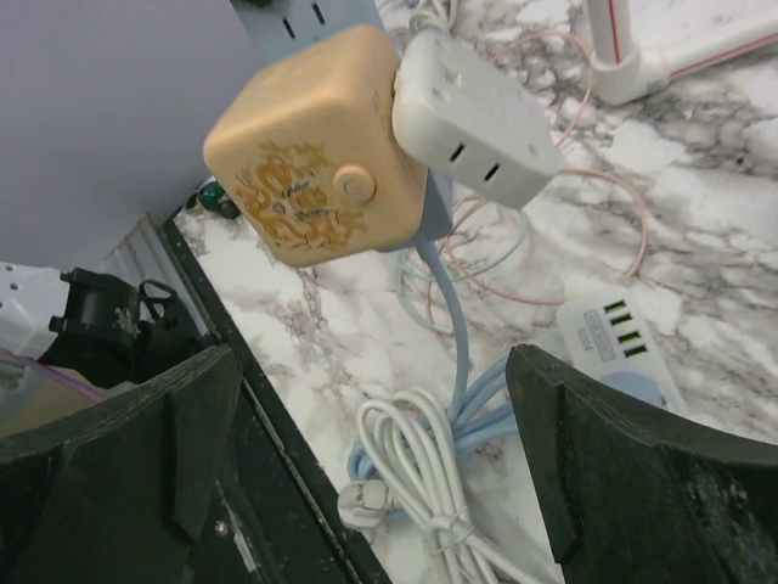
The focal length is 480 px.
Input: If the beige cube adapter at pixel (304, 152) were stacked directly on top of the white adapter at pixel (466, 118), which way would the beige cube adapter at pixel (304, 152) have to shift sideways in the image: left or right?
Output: right
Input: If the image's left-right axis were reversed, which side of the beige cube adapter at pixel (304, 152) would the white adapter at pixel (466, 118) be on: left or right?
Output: left
